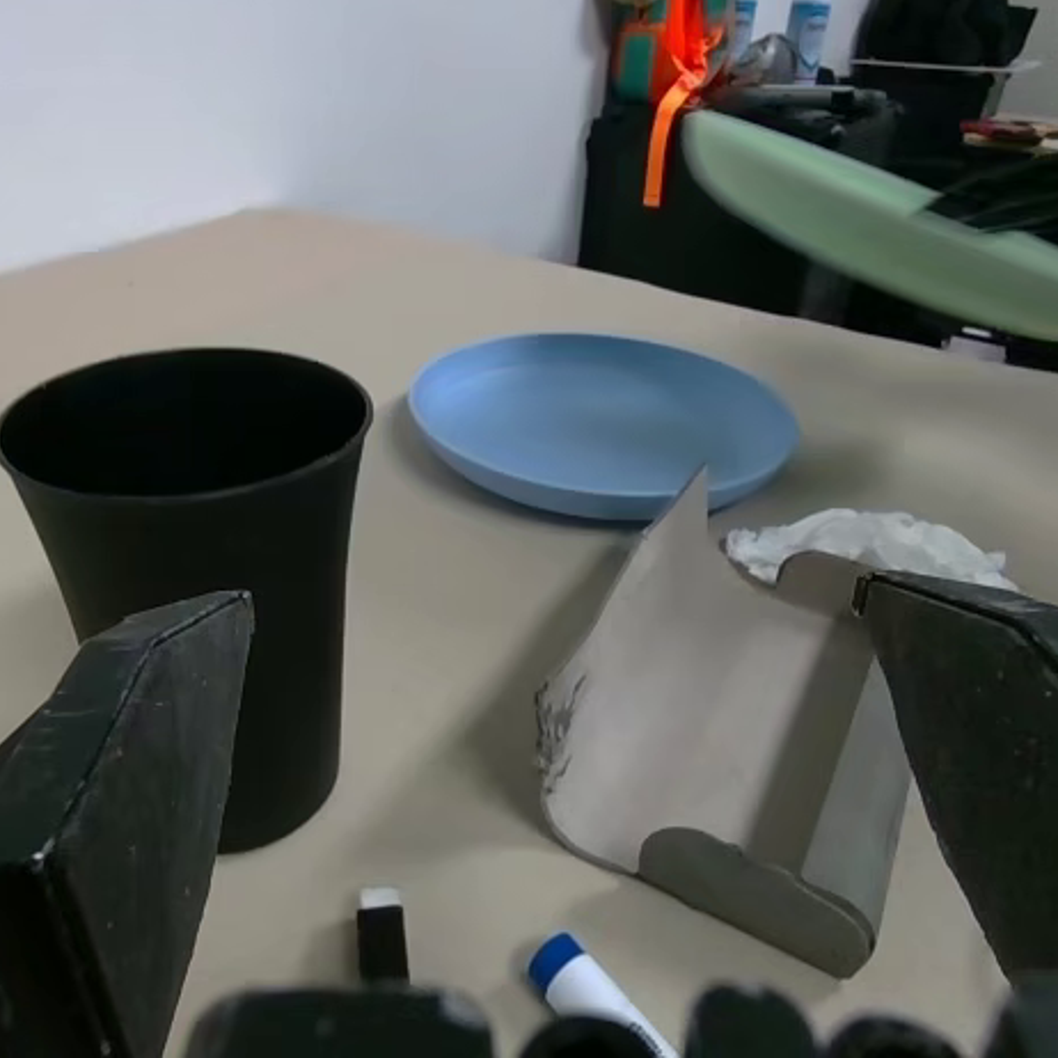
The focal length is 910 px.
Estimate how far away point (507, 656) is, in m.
0.318
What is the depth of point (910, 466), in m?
0.450
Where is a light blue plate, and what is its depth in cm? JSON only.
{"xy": [569, 422], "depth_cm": 46.4}
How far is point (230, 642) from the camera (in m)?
0.099
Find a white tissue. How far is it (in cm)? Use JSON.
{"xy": [885, 541], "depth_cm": 36.0}
